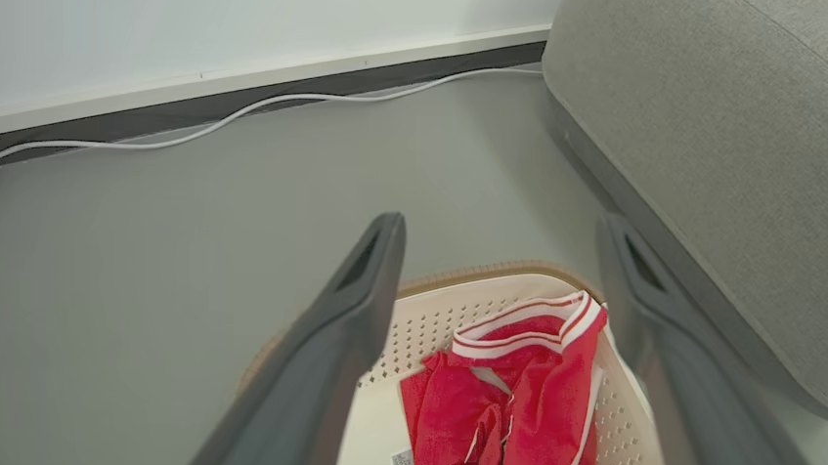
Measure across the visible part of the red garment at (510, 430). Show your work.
True size ≈ 16.0 cm
Edges: (412, 447), (592, 417)
Size in pixels = sqrt((592 - 412)^2 + (447 - 417)^2) = 182 px
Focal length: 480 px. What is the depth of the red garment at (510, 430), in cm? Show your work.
Depth = focal length * true size / size in pixels = 480 * 16.0 / 182 = 42.2 cm
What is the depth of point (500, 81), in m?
0.80
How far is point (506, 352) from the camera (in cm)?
45.2
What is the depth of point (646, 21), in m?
0.47
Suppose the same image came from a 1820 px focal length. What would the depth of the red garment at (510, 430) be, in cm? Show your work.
Depth = focal length * true size / size in pixels = 1820 * 16.0 / 182 = 160.0 cm
